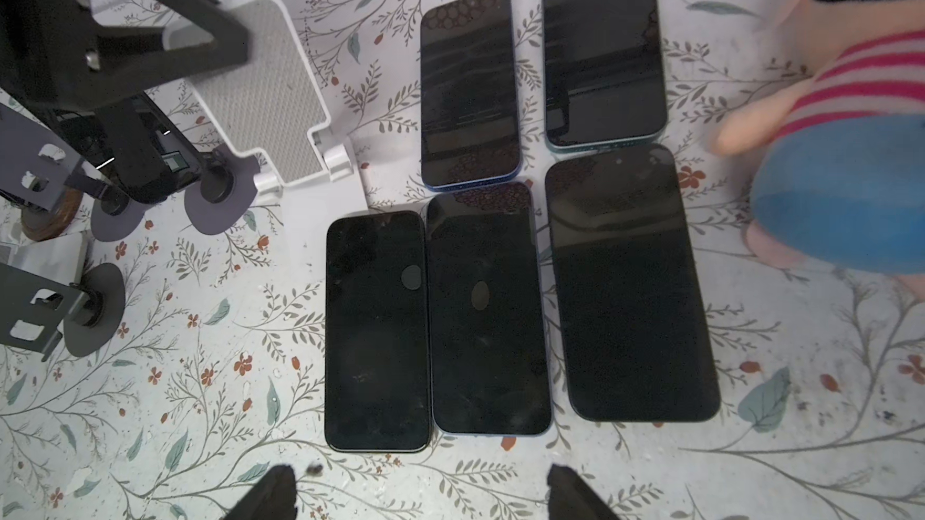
Would denying that the plush is to the left of the black phone at [378, 418] be a mistake?
no
If a bug swapped left and right in a detector, which object would it wrongly call the right one, the black phone at [378, 418] or the dark phone at [605, 99]?
the black phone
A box must be placed so both the dark phone at [605, 99] and the plush are to its left in the image. Which one should it sit just beside, the dark phone at [605, 99] or the plush?
the plush
Scanning this photo from top to bottom, which of the plush or the dark phone at [605, 99] do you reach last?
the plush
